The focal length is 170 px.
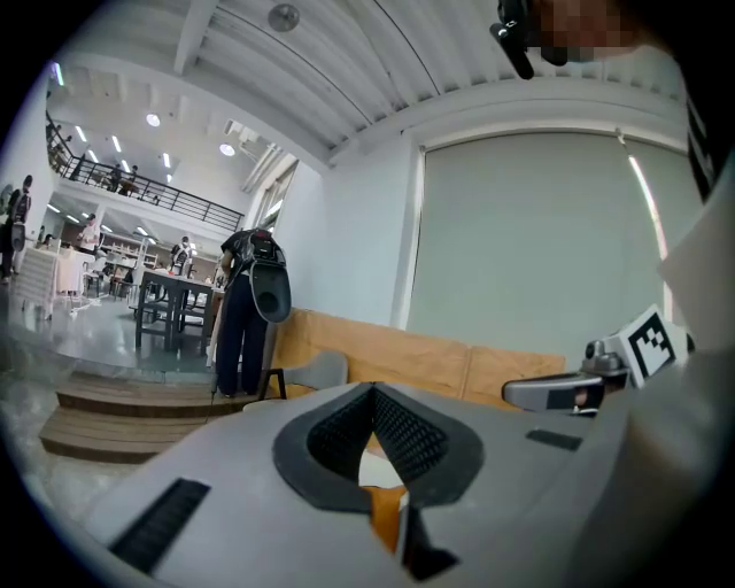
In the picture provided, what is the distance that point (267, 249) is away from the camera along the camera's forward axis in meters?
1.189

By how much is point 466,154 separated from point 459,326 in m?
1.287

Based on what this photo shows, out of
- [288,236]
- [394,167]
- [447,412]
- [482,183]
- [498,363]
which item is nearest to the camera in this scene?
[447,412]

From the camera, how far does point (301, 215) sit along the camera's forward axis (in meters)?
1.961

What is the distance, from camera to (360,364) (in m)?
0.983

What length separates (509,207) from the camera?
2.666 feet

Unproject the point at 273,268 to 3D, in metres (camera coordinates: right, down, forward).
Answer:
(-0.718, -0.200, 1.201)

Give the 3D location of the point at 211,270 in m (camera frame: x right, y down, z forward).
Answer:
(-6.252, -0.964, 5.459)

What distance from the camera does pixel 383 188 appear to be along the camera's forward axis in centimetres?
120.9

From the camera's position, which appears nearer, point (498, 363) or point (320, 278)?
point (498, 363)

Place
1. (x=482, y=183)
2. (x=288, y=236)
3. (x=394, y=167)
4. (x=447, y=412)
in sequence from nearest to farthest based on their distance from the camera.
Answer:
(x=447, y=412) < (x=482, y=183) < (x=394, y=167) < (x=288, y=236)

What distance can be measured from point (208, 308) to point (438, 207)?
7.739 ft

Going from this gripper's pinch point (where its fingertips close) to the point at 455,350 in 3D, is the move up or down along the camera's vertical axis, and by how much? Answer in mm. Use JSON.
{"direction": "down", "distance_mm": 197}

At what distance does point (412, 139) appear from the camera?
3.791ft

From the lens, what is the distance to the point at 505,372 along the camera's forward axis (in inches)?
22.23

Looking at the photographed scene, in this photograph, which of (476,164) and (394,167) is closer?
(476,164)

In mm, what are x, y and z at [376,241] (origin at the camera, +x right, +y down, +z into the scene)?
(45, -360, 1147)

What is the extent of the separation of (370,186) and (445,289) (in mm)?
1028

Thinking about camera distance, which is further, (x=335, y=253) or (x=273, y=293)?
(x=335, y=253)

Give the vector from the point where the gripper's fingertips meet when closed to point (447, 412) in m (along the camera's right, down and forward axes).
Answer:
(0.027, 0.000, -0.044)

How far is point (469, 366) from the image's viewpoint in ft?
2.156

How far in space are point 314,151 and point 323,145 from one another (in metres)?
0.171

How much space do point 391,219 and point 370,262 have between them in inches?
12.65

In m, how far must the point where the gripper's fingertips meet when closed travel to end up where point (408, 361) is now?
0.787

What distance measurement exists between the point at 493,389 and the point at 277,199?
5829 millimetres

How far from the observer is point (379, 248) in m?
1.120

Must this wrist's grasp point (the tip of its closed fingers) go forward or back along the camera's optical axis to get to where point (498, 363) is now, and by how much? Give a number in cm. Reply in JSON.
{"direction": "forward", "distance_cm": 48.0}
